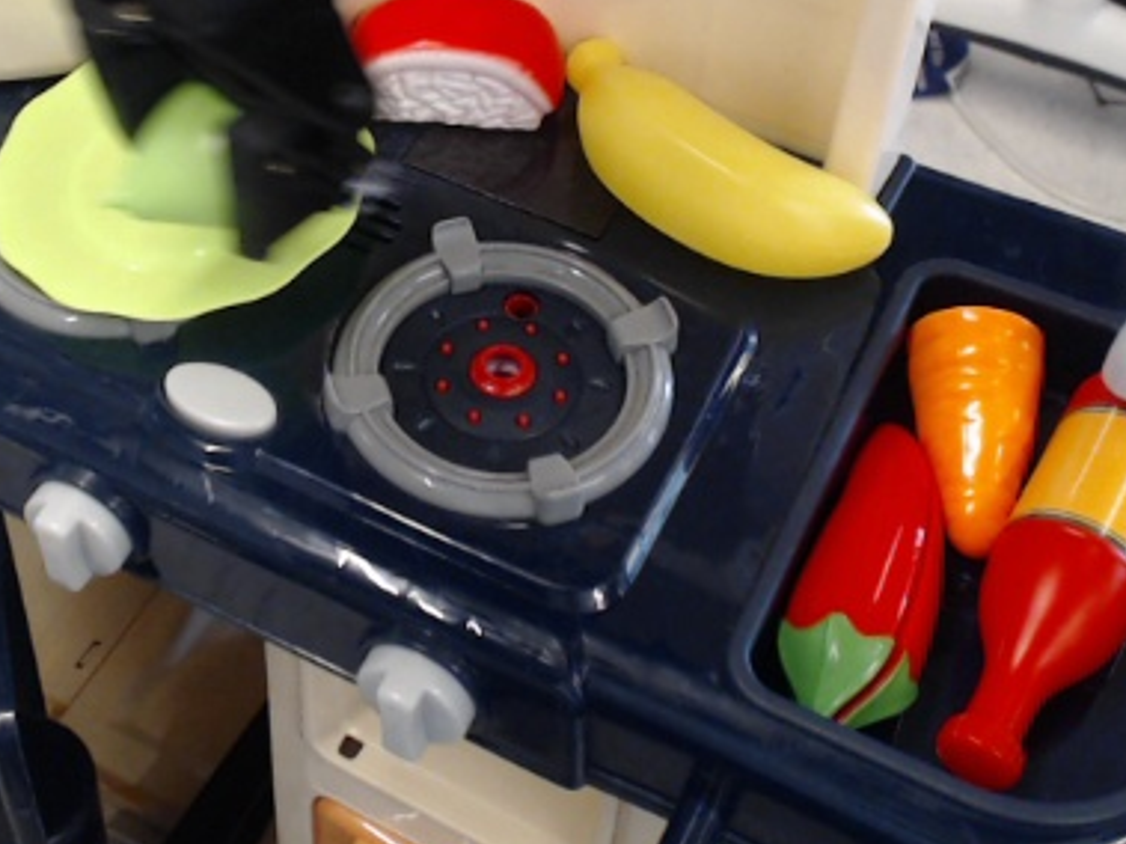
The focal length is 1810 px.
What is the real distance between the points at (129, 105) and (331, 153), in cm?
7.4
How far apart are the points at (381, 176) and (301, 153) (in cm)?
1.7
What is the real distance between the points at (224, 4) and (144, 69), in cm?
6.5
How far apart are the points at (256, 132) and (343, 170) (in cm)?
1.9
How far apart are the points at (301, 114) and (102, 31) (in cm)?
6.0
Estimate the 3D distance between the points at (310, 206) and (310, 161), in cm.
3.2
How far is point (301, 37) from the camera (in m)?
0.36
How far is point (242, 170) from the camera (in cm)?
38.0
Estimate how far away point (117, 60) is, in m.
0.41
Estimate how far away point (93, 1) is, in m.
0.39
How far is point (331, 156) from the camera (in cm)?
36.8
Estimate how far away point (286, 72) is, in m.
0.36
